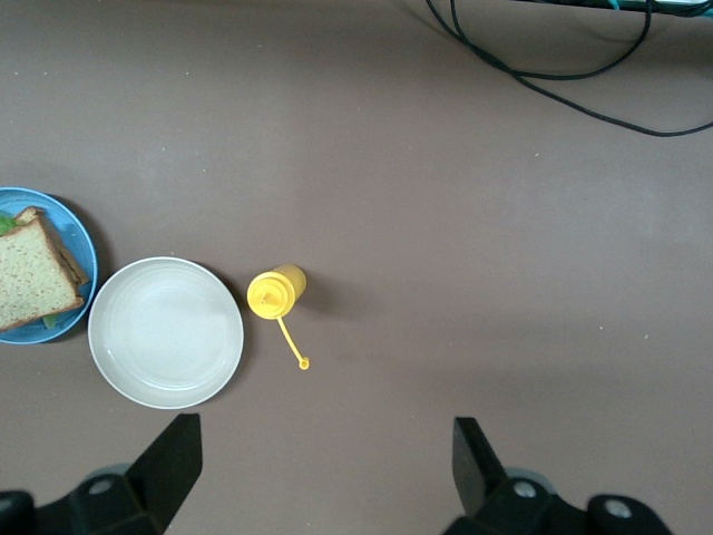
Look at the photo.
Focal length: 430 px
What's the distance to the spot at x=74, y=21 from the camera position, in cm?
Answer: The depth of the spot at x=74, y=21 is 53.5 cm.
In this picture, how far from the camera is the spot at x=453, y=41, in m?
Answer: The spot at x=453, y=41 sits 0.546 m from the camera.
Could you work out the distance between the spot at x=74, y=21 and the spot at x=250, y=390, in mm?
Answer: distance from the spot at x=74, y=21 to the spot at x=250, y=390 is roughly 521 mm
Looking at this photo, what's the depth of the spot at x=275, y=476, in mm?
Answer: The distance between the lens and the spot at x=275, y=476 is 595 mm.
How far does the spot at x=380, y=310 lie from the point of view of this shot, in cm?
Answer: The distance from the camera to the spot at x=380, y=310 is 57.5 cm.
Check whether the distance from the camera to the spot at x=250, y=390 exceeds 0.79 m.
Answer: no
